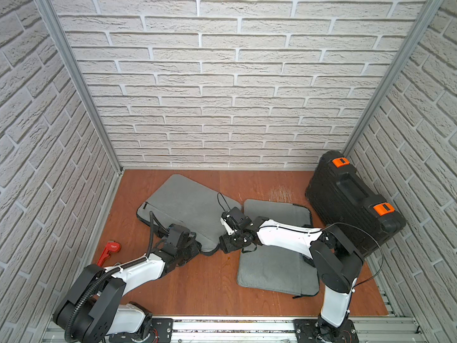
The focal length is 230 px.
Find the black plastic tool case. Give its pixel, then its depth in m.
(338, 195), 0.877 m
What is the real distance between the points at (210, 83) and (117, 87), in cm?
38.2
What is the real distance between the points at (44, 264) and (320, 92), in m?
1.202
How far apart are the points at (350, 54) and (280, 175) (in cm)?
58.2
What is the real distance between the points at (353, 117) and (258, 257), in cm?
76.3
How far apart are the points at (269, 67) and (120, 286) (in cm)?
87.3
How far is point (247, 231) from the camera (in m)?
0.677
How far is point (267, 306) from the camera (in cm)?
81.2
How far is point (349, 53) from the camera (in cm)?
83.3
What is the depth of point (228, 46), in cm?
80.9
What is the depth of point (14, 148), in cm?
61.6
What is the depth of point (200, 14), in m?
0.735
